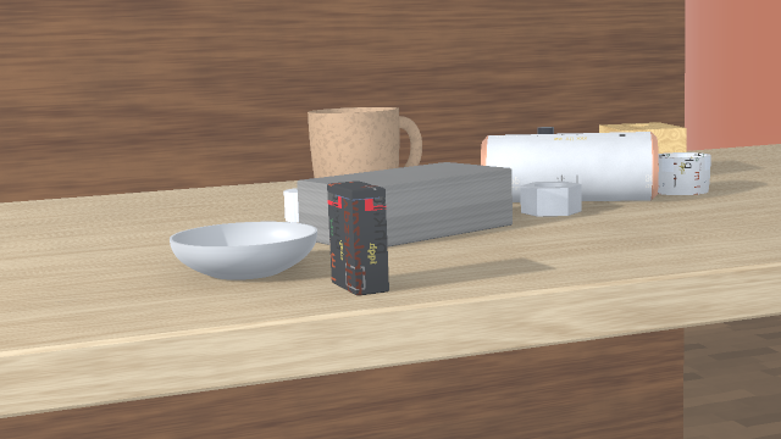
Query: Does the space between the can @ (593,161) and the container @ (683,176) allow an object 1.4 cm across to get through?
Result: No
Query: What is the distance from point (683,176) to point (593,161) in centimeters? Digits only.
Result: 8.7
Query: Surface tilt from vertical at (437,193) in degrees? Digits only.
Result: 0
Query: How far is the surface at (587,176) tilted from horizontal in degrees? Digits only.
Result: 81
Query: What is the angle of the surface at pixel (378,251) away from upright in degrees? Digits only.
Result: 0
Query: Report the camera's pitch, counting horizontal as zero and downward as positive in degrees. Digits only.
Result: 9
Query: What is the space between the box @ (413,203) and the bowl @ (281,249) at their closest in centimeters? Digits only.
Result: 3.9
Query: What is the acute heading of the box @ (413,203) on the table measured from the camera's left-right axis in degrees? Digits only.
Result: 37
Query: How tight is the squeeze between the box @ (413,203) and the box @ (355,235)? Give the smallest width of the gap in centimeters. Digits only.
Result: 8.1
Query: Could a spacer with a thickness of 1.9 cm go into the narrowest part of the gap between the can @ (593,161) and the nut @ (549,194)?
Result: No
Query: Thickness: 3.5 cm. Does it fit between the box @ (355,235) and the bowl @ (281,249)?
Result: No
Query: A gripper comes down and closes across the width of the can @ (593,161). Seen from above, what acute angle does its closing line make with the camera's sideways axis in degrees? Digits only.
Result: 80
